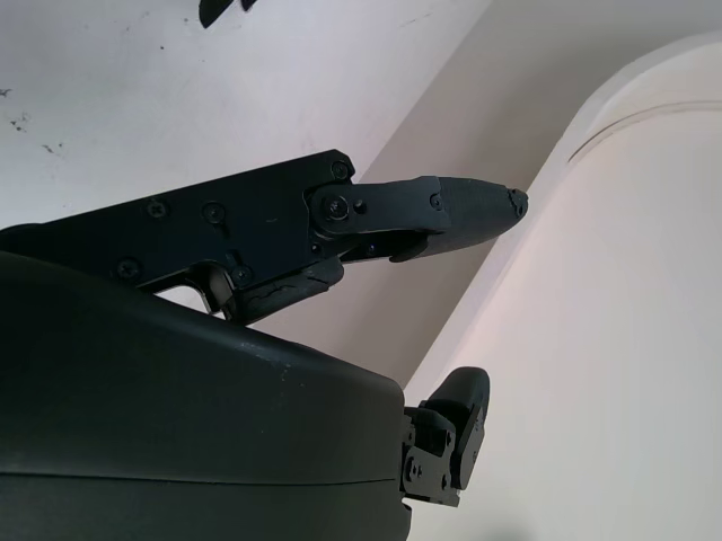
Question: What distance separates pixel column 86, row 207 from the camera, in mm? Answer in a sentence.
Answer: I'd estimate 320 mm.

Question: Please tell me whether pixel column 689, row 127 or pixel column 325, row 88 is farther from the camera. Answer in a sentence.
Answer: The more distant is pixel column 689, row 127.

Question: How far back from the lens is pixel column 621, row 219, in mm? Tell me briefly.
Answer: Roughly 1029 mm from the viewpoint.

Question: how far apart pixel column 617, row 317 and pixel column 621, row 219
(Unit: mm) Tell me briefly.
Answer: Estimated: 234 mm.

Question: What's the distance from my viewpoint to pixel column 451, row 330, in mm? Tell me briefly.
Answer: 809 mm, roughly.

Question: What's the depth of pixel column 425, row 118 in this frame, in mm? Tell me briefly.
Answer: Close to 1077 mm.

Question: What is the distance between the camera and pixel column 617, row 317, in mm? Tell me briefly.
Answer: 973 mm, roughly.

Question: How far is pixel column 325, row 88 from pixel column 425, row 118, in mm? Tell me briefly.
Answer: Just about 609 mm.

